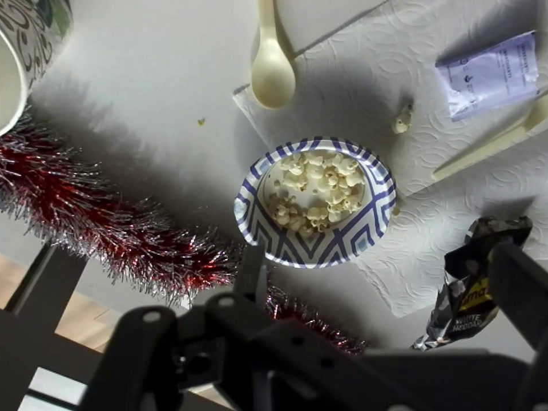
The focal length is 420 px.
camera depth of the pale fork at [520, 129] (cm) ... 35.9
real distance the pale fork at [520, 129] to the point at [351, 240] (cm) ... 18.2
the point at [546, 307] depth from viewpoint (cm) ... 12.0
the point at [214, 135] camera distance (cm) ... 37.4
